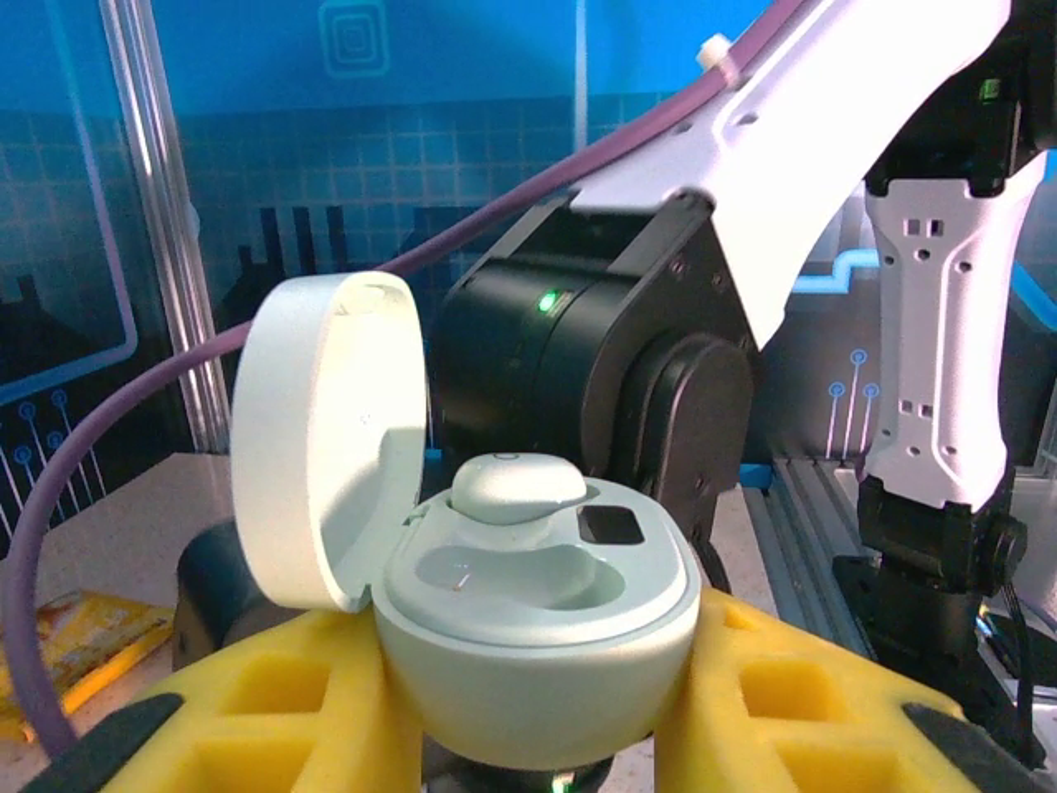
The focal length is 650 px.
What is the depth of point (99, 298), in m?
0.708
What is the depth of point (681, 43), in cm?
64.2
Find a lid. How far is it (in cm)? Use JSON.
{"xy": [336, 408], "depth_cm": 8.3}
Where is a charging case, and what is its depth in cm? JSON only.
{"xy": [537, 626], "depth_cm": 6.1}
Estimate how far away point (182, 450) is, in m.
0.841
